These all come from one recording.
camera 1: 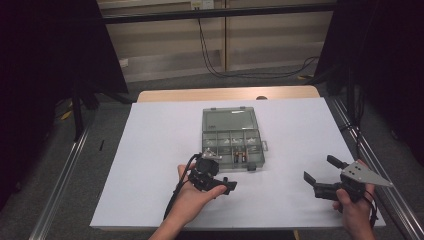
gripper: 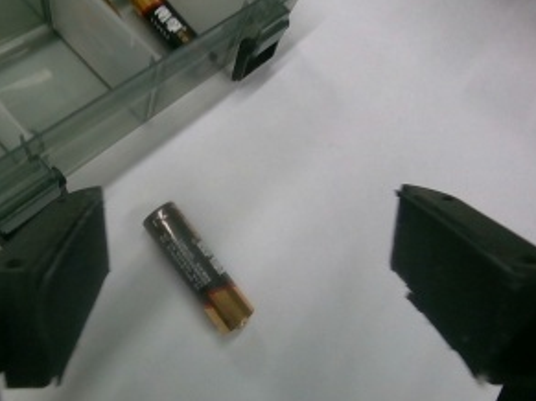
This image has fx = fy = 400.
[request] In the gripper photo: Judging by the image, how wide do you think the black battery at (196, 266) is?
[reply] roughly 1.3 cm
